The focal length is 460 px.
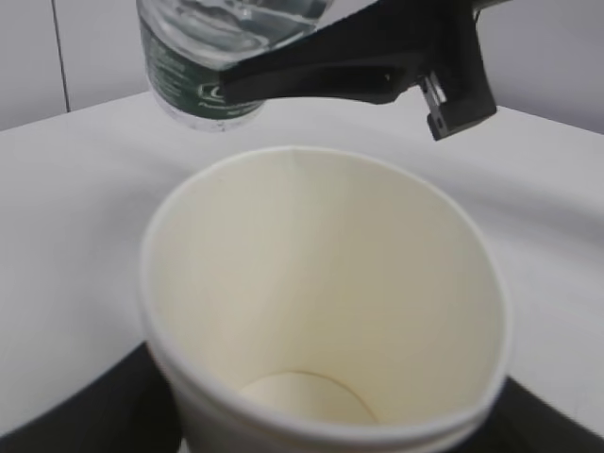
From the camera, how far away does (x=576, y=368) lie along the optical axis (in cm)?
22.6

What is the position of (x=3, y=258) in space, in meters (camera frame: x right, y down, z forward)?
(-0.152, 0.024, 0.238)

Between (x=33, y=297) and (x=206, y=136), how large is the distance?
0.213 metres

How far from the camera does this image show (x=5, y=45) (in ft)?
1.167

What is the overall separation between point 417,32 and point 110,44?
0.366m

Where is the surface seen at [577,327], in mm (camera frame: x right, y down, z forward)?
(148, 63, 252)

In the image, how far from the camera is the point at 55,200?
0.287 meters

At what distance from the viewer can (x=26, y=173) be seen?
0.310 m

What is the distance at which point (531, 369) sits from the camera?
0.222m

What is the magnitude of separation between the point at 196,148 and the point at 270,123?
9.5cm

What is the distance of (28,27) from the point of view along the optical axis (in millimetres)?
366

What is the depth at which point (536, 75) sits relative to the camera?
601 millimetres

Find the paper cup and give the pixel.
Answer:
(325, 311)

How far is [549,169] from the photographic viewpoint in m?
0.439

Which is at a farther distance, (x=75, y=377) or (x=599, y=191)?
(x=599, y=191)

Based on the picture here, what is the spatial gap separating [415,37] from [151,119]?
30.9cm

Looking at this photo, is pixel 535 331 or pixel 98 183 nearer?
pixel 535 331

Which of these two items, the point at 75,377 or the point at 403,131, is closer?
the point at 75,377

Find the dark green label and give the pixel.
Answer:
(192, 86)
